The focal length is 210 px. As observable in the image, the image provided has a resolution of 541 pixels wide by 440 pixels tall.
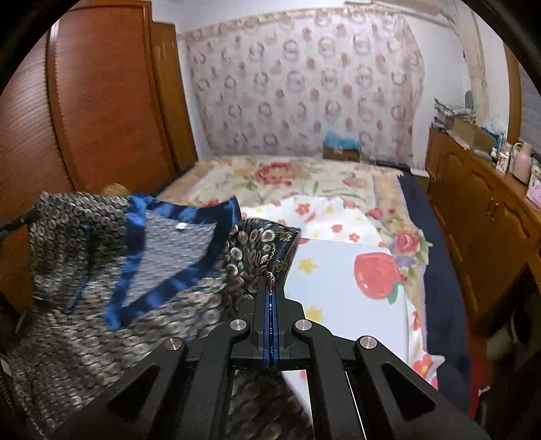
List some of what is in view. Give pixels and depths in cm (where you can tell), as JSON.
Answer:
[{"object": "wooden wardrobe", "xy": [101, 102]}, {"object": "strawberry-print sheet", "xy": [355, 281], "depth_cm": 22.3}]

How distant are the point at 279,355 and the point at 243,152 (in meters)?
2.188

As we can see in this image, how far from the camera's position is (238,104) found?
175.3 cm

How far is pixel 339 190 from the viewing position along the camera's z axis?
936 mm

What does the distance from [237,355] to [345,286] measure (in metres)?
0.184

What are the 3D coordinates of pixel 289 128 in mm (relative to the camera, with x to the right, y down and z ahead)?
(182, -948, 1781)

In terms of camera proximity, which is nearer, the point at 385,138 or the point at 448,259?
the point at 448,259

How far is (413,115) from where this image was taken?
50.83 inches

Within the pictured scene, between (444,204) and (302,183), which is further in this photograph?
(444,204)

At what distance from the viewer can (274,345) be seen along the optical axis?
7.2cm

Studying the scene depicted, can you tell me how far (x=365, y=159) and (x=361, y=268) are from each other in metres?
1.739

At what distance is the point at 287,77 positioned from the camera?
1479 millimetres

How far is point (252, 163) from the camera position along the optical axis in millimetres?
1283

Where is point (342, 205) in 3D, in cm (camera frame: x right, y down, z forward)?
(23.6, -8.1, 65.7)

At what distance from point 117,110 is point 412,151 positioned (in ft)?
7.326

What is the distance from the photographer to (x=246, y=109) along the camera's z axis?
1.768 meters

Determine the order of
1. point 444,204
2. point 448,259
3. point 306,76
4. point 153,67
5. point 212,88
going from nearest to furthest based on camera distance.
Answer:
point 448,259
point 153,67
point 444,204
point 306,76
point 212,88

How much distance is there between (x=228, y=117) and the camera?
186.4cm
